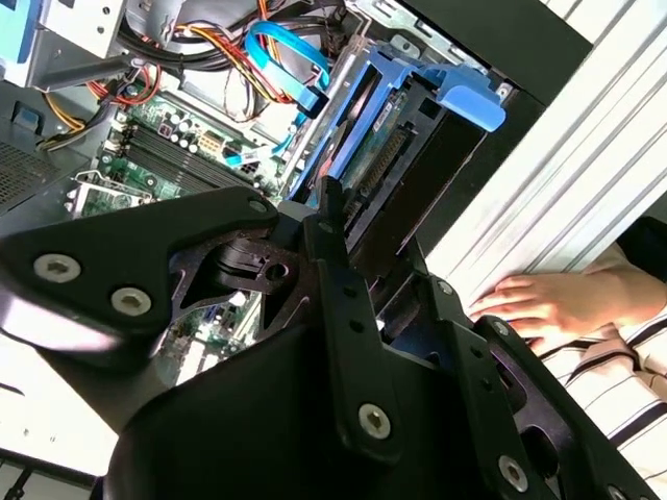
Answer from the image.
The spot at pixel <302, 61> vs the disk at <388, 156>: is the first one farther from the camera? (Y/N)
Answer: Y
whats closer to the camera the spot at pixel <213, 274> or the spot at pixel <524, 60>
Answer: spot at pixel <213, 274>
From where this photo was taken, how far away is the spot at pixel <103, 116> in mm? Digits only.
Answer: 357
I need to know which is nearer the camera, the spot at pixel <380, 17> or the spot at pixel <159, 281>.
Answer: spot at pixel <159, 281>
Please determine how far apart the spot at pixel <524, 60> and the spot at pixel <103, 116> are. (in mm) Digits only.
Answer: 334
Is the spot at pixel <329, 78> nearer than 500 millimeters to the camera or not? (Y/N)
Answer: Y
